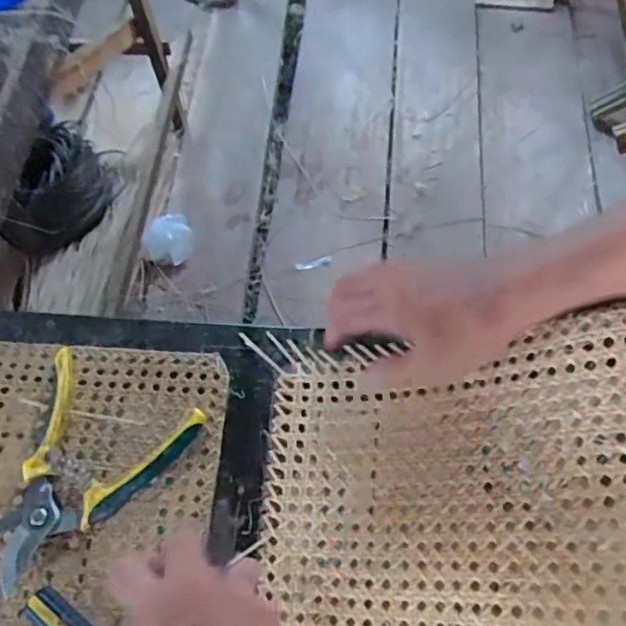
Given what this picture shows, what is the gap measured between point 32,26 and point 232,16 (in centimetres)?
119.3

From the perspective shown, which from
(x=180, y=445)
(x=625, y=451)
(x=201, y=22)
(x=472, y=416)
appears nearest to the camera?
(x=625, y=451)

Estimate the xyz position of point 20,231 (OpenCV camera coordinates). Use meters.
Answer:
(-0.688, -0.192, 1.344)

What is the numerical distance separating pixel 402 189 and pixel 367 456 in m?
1.163

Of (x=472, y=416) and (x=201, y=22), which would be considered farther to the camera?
(x=201, y=22)

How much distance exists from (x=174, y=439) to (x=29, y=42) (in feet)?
2.233

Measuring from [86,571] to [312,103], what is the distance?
1.433 m

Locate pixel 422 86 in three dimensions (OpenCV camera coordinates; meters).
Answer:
(0.309, -0.636, 1.621)

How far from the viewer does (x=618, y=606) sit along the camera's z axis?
0.317 metres

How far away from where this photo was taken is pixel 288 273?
1.388m

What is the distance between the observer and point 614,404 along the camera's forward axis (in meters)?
0.364

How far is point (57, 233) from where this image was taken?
138.9 cm

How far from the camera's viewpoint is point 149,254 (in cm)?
140.3

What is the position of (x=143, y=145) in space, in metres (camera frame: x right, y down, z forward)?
(-0.478, -0.470, 1.614)

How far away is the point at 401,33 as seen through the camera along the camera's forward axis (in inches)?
65.97

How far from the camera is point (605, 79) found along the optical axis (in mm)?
1691

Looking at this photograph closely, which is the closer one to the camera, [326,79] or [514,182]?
[514,182]

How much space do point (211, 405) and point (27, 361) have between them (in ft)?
0.550

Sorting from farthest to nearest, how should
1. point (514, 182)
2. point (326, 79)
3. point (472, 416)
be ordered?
point (326, 79) > point (514, 182) > point (472, 416)

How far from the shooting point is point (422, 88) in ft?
5.314

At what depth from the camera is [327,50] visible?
1.735 metres

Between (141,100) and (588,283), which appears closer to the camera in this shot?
(588,283)

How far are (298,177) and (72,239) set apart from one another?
23.57 inches
